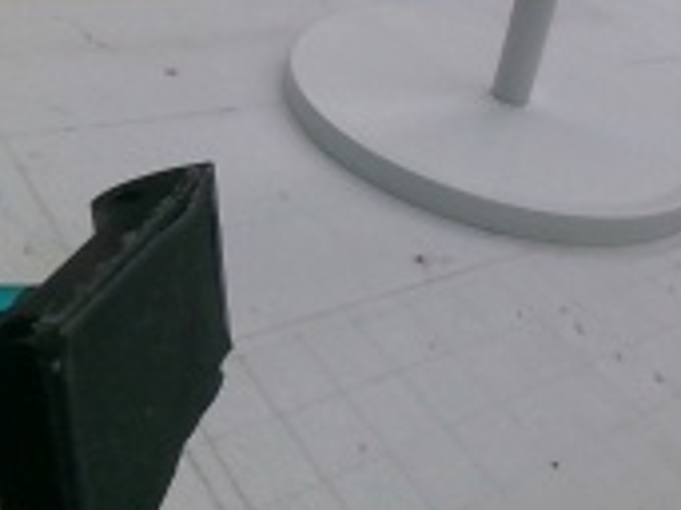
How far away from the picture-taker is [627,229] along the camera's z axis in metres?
0.328

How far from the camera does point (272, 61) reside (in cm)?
41.1

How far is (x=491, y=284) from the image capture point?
29.5cm

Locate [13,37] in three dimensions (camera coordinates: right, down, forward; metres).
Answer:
(-0.140, -0.095, 0.387)

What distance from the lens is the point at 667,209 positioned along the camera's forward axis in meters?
0.337

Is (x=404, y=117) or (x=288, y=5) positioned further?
(x=288, y=5)

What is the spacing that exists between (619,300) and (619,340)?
2.3 centimetres

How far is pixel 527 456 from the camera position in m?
0.236

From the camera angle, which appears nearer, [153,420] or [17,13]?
[153,420]

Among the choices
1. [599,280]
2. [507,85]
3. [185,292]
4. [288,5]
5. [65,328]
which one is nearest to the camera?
[65,328]

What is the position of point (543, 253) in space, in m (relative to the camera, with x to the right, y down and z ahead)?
(0.076, -0.001, 0.318)

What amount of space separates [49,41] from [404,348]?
0.745 ft

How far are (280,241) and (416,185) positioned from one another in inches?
2.36

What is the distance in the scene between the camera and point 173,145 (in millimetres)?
335

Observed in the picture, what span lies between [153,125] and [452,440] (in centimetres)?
18.1

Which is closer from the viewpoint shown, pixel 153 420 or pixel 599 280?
pixel 153 420

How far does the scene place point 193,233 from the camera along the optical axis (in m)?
0.089

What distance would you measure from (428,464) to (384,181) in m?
0.133

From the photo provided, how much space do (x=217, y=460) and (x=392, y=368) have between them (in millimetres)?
59

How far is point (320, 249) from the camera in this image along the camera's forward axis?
0.973 ft

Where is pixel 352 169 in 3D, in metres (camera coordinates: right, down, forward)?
(0.005, -0.034, 0.340)

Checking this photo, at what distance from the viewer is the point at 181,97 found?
1.209 feet

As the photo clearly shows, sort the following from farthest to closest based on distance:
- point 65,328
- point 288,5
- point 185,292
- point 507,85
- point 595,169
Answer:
1. point 288,5
2. point 507,85
3. point 595,169
4. point 185,292
5. point 65,328
